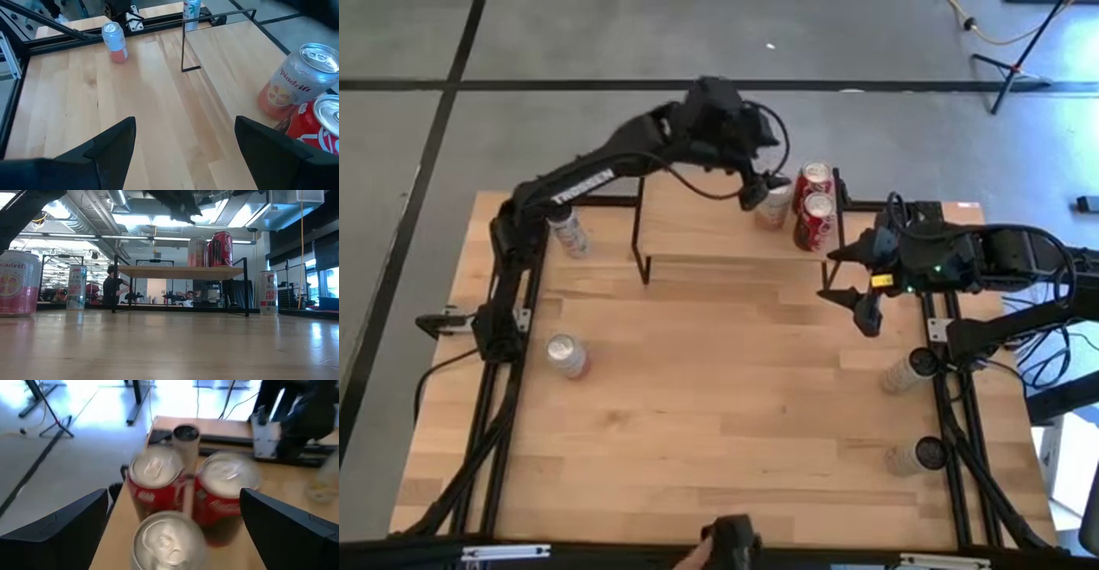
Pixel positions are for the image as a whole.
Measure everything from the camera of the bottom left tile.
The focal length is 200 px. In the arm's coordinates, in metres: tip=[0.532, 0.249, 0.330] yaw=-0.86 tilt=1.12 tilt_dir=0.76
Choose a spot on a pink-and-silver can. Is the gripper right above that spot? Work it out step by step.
Pink-and-silver can: at (169, 543)
Spot straight below the gripper: (174, 543)
Error right in the image: about -0.005 m
Error up in the image: about 0.000 m
Image right, in the arm's axes = (cos(yaw), sin(yaw)) = (cos(-0.86), sin(-0.86)) = (0.652, -0.758)
Image up, in the arm's axes = (-sin(yaw), cos(yaw)) = (0.758, 0.652)
Move = error right * image right + error up * image up = -0.005 * (0.652, -0.758) + 0.000 * (0.758, 0.652) = (-0.003, 0.004) m
Target = tip + move = (0.532, 0.249) + (-0.003, 0.004) = (0.529, 0.253) m
Distance to move = sqrt((-0.003)^2 + 0.004^2) = 0.005 m
Lined up (within 0.02 m)? 0.005 < 0.02, so yes
